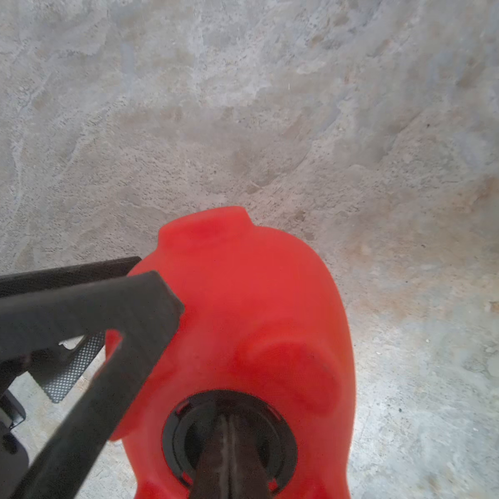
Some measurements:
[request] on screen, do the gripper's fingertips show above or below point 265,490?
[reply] above
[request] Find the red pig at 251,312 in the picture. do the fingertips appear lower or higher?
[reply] lower
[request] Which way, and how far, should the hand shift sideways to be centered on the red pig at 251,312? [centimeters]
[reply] right by 0.7 centimeters
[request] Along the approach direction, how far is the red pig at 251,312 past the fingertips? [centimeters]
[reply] 0.7 centimeters
